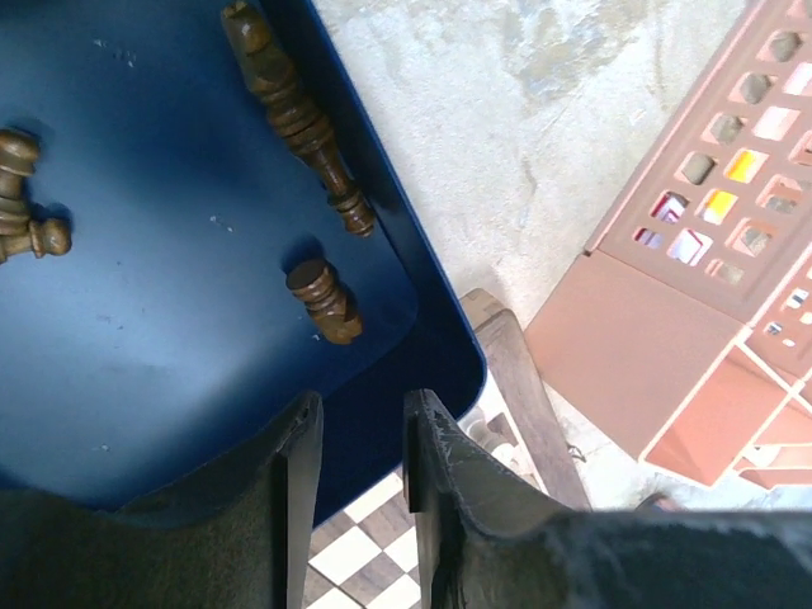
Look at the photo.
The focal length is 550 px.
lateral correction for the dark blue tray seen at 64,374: left
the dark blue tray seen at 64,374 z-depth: 18.9 cm
